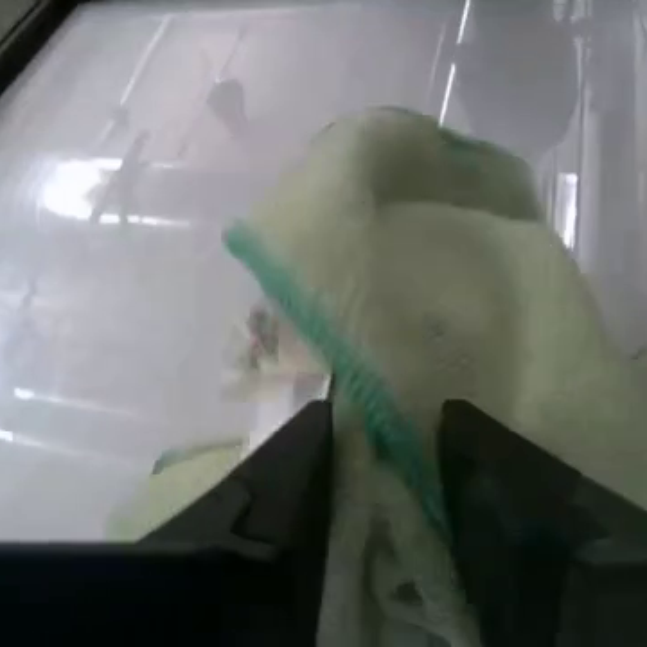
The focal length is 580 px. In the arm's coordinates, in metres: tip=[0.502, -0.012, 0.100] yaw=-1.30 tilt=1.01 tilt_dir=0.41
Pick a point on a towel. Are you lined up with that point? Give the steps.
Towel: at (444, 342)
Where the gripper would land, going straight down: (394, 430)
Error right in the picture ~ 0.011 m
Error up in the picture ~ 0.017 m
Picture right, in the arm's axes = (cos(yaw), sin(yaw)) = (cos(-1.30), sin(-1.30)) = (0.267, -0.964)
Picture up, in the arm's axes = (-sin(yaw), cos(yaw)) = (0.964, 0.267)
Move = error right * picture right + error up * picture up = 0.011 * (0.267, -0.964) + 0.017 * (0.964, 0.267) = (0.019, -0.006) m
New position = tip + move = (0.502, -0.012) + (0.019, -0.006) = (0.521, -0.018) m
Distance to move = sqrt(0.019**2 + (-0.006)**2) = 0.01992 m
Lined up (within 0.02 m)? 0.01992 < 0.02, so yes
